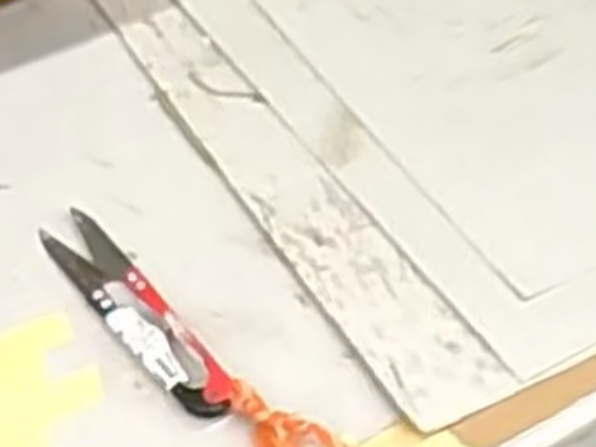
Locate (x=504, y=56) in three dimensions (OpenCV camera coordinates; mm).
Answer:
(85, -69, 551)

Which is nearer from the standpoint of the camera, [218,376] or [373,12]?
[218,376]

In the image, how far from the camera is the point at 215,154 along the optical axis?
51.0 cm

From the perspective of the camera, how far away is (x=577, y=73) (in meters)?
0.546

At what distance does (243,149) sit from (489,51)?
117mm

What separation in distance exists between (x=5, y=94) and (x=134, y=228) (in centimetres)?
8.9

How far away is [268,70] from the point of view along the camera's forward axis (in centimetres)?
54.1

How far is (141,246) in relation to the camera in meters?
0.479

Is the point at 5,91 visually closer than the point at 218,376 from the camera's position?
No

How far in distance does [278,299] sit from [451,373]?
0.067 metres

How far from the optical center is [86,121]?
0.517 m

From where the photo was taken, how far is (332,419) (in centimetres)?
43.7

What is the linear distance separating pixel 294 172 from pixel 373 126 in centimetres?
4.1

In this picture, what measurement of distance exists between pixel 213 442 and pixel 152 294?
0.064 meters

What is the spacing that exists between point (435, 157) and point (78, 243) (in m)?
0.145

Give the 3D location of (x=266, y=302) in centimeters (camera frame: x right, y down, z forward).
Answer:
(-1.2, 2.9, 46.7)

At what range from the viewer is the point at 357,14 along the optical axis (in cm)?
56.5

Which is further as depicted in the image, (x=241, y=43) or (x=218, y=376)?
(x=241, y=43)

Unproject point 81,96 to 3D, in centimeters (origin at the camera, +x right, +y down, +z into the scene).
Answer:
(-9.0, -5.3, 52.6)

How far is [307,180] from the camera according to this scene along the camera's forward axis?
50.5 cm

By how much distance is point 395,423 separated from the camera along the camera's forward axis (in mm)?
439
